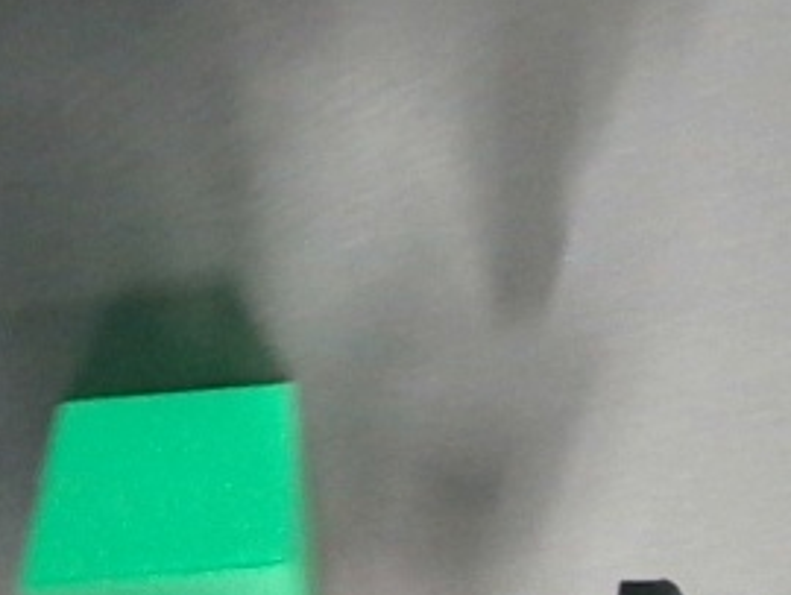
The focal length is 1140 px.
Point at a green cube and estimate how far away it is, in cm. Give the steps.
Pixel: (165, 581)
Opposite edges: (23, 577), (309, 554)
Size in the image = sqrt((309 - 23)^2 + (577 - 554)^2) = 287 px
Physical size ≈ 3.5 cm
Distance = focal length * physical size / size in the image = 1140 * 3.5 / 287 = 13.9 cm
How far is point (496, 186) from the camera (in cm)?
15.7
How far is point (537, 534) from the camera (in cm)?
20.1
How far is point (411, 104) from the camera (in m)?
0.149
